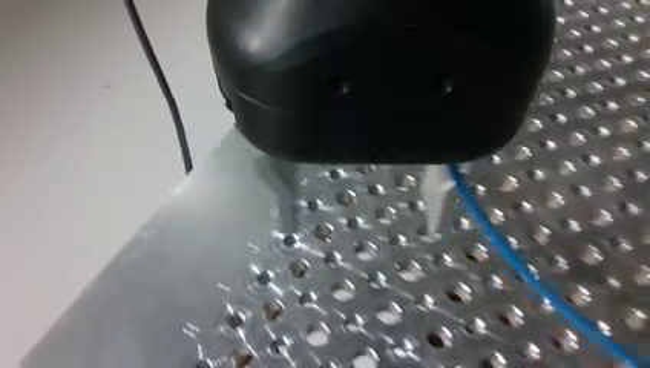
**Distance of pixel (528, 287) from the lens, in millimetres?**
183 mm.

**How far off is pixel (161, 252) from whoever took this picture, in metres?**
0.198 m.

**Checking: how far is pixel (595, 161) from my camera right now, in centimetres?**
21.8 cm.

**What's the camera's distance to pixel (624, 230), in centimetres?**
19.4 cm.

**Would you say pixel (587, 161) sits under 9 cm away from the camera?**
No.

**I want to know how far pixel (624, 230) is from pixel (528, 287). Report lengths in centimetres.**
5.1 cm.

